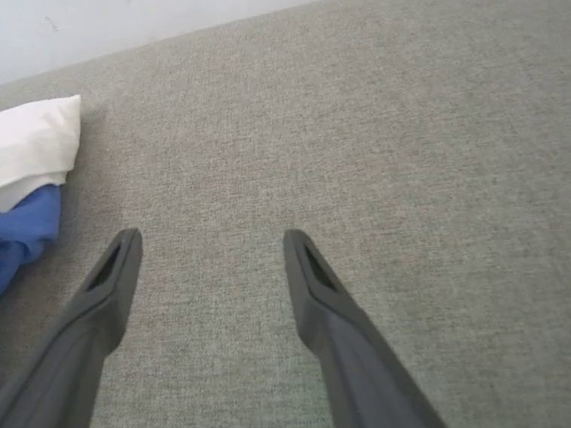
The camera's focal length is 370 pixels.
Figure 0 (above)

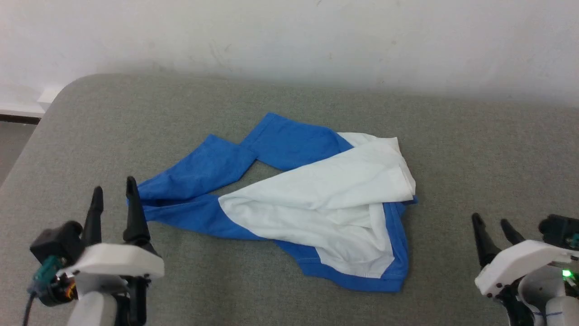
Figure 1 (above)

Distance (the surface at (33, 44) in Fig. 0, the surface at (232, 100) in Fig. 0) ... 370 mm.
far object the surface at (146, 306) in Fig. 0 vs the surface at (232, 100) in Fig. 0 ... The surface at (232, 100) in Fig. 0.
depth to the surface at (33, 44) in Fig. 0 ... 420 mm.
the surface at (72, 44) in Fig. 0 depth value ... 428 mm.
